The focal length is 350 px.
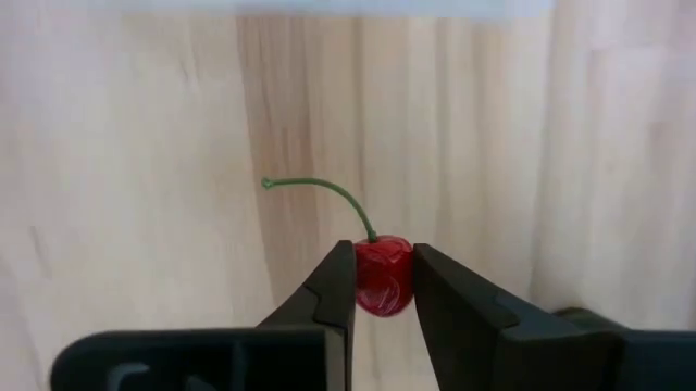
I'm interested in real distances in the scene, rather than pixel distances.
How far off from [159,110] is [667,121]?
26.1cm

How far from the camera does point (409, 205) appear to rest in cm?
18.0

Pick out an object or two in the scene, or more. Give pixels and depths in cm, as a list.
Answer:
- cherry (382, 275): 9.9 cm

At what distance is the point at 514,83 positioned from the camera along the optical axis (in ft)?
0.57

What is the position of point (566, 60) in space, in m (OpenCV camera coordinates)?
(0.110, -0.070, 0.176)

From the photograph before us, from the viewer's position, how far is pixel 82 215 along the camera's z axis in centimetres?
15.8

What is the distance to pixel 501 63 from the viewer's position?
0.17 m

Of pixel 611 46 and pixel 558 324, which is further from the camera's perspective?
pixel 611 46

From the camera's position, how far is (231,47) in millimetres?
153

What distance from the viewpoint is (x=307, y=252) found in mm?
177

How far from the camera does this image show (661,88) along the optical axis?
7.36 inches

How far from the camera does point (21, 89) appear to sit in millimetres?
144

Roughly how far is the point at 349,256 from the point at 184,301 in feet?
0.39

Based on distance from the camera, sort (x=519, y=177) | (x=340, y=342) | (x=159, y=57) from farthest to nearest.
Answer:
(x=519, y=177) → (x=159, y=57) → (x=340, y=342)

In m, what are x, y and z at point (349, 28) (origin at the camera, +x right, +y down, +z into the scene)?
(0.001, -0.076, 0.158)

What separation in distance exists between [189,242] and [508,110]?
0.17m

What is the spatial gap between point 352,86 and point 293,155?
4.3 centimetres

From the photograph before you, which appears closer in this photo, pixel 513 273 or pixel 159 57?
pixel 159 57
